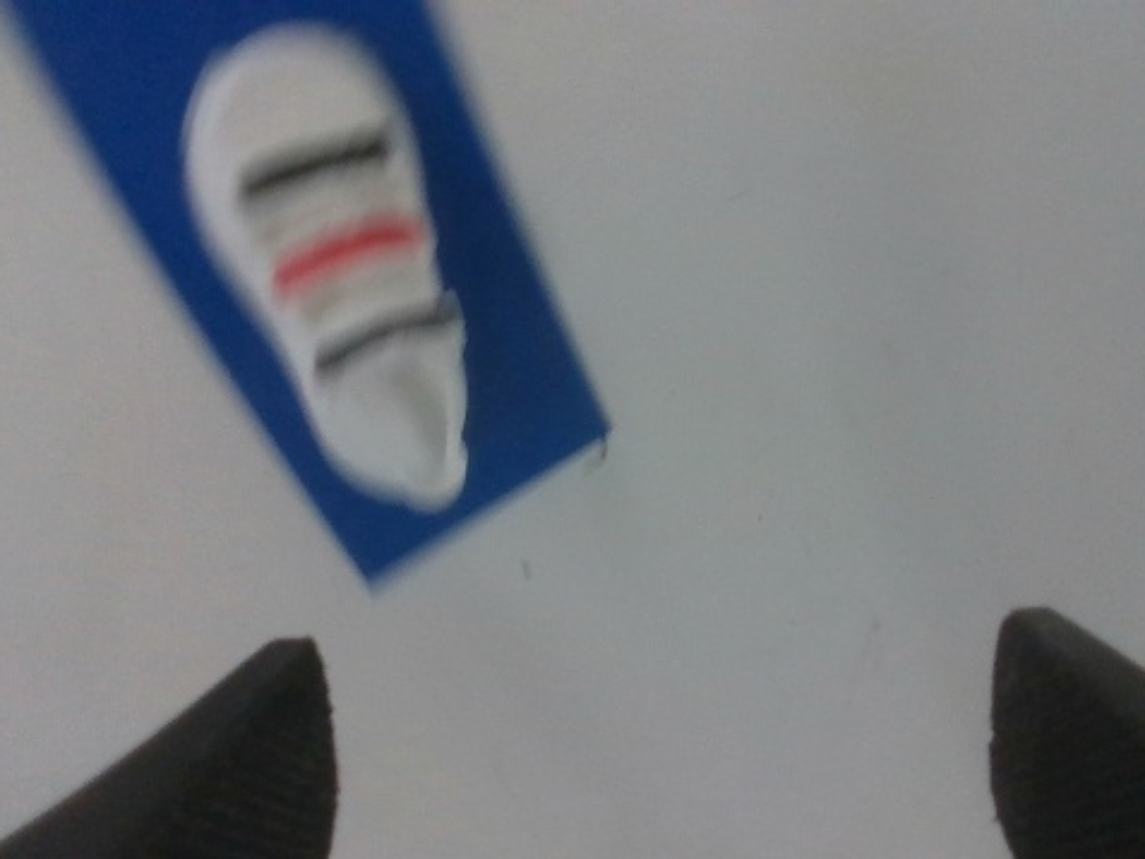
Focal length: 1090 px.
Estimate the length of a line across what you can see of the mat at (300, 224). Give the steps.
Physical span ≈ 9.8 cm
Edges: (180, 298), (475, 118)
Apparent span = √((475 - 180)² + (298 - 118)²) = 346 px
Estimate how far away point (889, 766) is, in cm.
58.1
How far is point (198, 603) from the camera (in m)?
0.34
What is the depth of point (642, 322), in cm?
38.7
